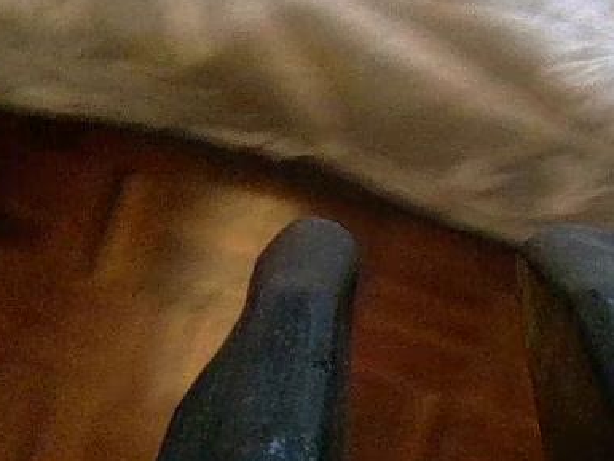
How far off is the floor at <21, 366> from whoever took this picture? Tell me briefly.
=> Measured from the camera, the floor at <21, 366> is 85.9 cm away.
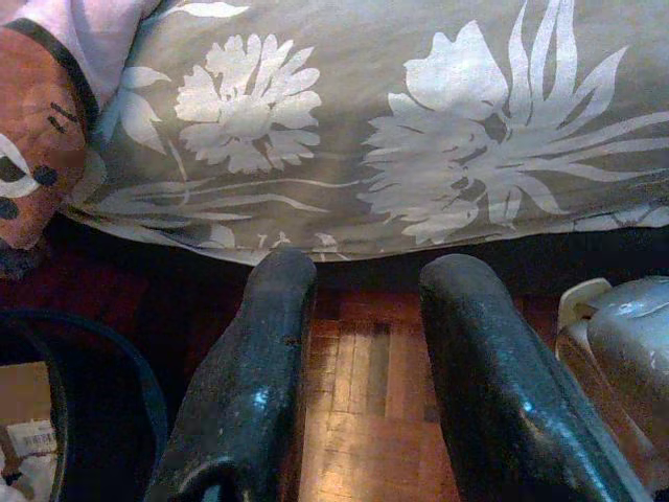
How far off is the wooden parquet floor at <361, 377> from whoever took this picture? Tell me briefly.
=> Measured from the camera, the wooden parquet floor at <361, 377> is 61.8 cm away.
